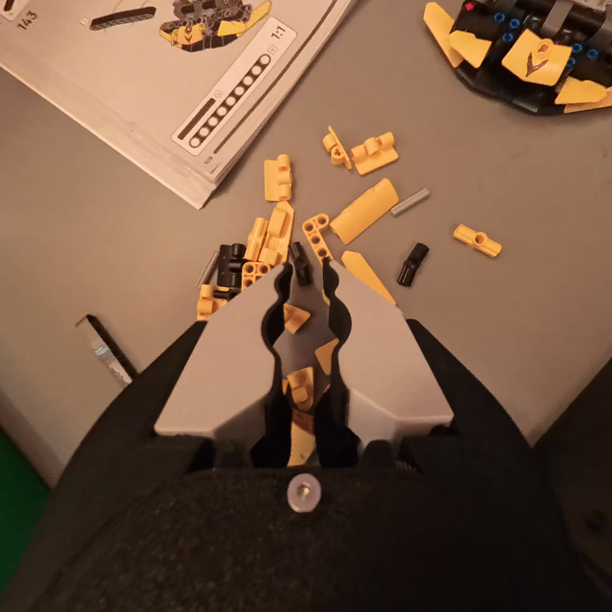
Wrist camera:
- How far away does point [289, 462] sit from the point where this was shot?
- roughly 15.4 centimeters
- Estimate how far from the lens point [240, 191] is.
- roughly 16.7 centimeters
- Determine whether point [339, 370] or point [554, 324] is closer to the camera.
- point [339, 370]
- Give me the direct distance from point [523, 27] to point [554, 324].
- roughly 15.0 centimeters
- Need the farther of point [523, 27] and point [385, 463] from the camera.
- point [523, 27]
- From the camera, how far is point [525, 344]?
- roughly 15.6 centimeters
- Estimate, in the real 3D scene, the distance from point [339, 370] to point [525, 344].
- roughly 13.4 centimeters
